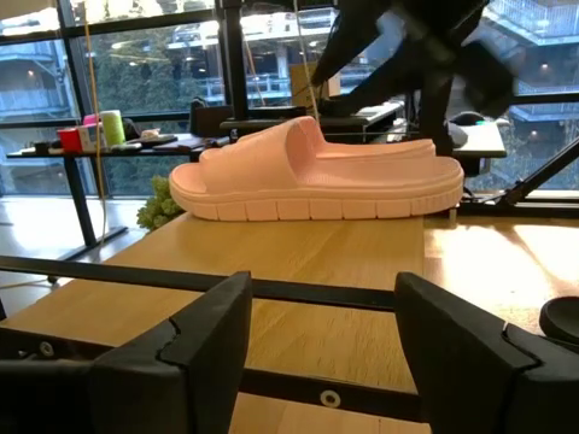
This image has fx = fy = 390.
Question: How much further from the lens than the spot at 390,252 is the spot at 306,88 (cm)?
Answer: roughly 94.8 cm

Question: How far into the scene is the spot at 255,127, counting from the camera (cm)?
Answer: roughly 113.6 cm

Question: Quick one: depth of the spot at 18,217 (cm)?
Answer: roughly 362.2 cm

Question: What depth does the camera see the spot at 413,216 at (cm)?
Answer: roughly 29.1 cm

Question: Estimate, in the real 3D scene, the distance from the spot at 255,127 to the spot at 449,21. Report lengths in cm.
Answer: roughly 89.9 cm

